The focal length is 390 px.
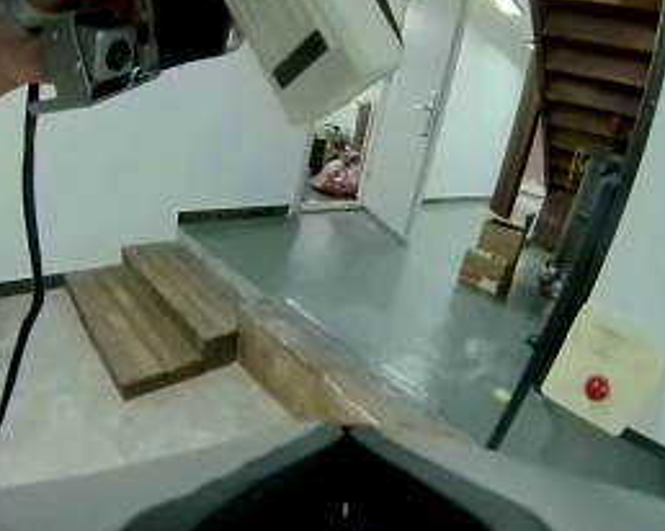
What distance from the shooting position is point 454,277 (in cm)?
240.1

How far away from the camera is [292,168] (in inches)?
108.45

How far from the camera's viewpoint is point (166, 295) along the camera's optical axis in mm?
1730

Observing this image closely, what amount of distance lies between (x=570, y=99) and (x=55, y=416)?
3.260 metres

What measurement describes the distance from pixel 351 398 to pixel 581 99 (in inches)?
95.16

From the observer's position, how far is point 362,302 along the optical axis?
1.865 meters

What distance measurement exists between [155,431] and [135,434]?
0.236 feet

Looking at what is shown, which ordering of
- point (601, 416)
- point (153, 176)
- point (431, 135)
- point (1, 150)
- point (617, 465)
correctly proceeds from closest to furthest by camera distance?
point (601, 416) → point (617, 465) → point (1, 150) → point (153, 176) → point (431, 135)

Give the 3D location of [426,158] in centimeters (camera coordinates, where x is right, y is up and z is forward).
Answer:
(68.9, 78.0, 272.6)

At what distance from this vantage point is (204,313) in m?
1.669

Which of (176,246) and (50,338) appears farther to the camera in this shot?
(176,246)

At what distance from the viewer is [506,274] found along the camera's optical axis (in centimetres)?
220.2

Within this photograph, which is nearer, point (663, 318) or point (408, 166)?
point (663, 318)

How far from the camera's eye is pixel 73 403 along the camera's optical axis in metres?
1.274

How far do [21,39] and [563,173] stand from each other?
3561 millimetres

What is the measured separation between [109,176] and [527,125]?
262.8 centimetres

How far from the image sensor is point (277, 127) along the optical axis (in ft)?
8.221

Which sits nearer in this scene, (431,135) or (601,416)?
(601,416)

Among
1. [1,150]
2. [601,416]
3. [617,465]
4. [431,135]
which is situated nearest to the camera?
[601,416]

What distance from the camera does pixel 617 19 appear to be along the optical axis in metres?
1.596

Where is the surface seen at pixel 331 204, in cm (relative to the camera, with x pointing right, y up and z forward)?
(-1.3, 51.5, 327.7)

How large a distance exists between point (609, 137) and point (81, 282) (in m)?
3.423

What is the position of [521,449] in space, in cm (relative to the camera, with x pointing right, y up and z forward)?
(59.2, -59.3, 110.8)
